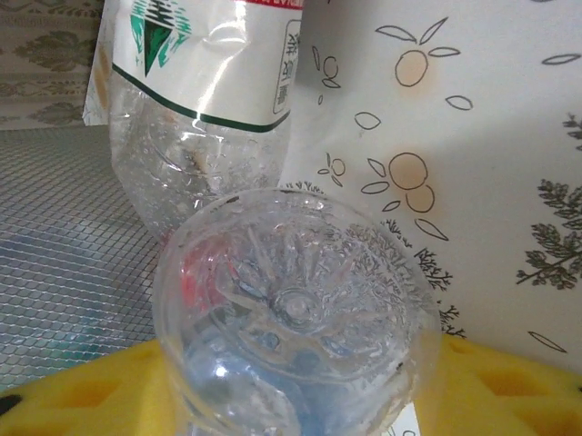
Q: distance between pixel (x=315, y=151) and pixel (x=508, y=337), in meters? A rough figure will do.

They're about 0.07 m apart.

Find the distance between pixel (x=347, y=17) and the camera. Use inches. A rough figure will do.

The camera is 4 in from pixel (x=347, y=17).

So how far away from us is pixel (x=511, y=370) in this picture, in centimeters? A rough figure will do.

The depth is 7 cm.

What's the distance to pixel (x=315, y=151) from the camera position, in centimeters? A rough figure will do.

Estimated at 11 cm.

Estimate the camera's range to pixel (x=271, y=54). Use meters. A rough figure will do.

The camera is 0.07 m from pixel (x=271, y=54).

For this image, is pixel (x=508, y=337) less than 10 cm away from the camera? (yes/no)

yes

